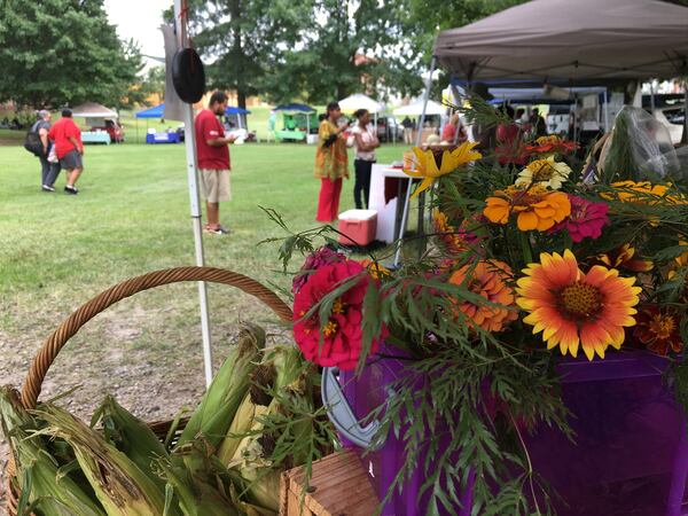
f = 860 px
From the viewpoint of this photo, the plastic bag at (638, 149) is 2.435 m away.
